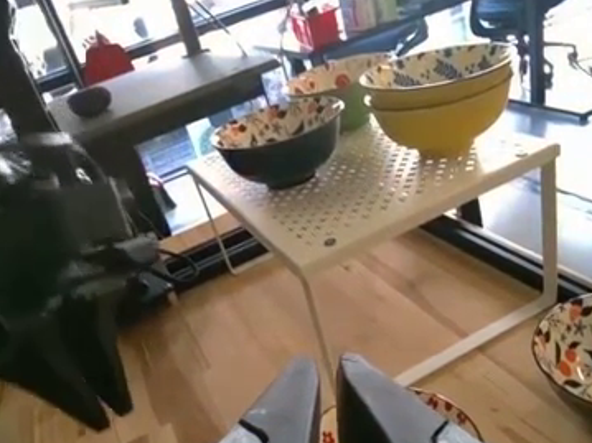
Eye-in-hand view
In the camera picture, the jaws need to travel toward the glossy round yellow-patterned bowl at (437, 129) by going up.
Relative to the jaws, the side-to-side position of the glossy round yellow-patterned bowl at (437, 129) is 110 mm right.
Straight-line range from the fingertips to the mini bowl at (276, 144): 346 mm.
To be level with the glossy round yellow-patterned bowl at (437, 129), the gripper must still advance 330 mm.
